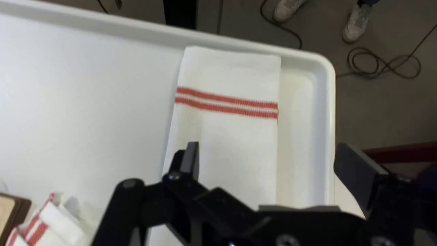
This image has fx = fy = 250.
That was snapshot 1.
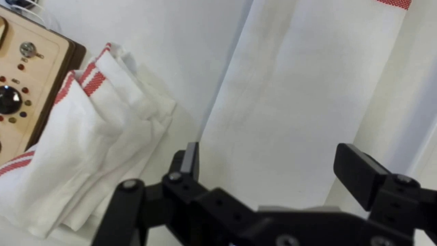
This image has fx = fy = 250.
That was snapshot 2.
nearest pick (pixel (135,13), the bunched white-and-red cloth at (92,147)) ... The bunched white-and-red cloth at (92,147).
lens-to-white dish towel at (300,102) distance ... 254 millimetres.
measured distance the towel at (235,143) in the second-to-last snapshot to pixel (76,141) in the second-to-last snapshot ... 203 millimetres.
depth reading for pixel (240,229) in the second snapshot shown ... 80 millimetres.
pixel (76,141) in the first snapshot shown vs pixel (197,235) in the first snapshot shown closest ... Pixel (197,235) in the first snapshot shown.
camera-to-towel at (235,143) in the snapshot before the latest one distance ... 325 millimetres.
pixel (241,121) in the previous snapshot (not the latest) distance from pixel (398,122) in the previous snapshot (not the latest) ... 1260 millimetres.
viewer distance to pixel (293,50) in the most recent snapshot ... 248 millimetres.
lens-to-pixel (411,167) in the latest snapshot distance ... 243 millimetres.
